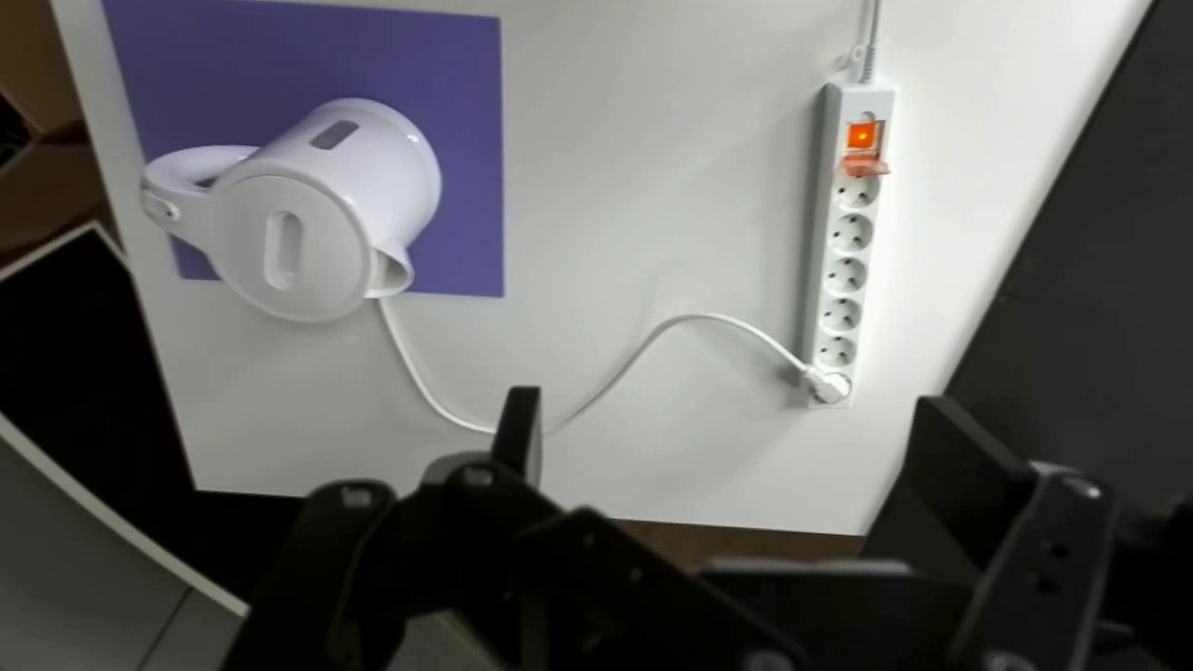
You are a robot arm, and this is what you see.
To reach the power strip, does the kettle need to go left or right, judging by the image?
Right
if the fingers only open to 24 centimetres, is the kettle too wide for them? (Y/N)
N
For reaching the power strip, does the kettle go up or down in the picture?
Up
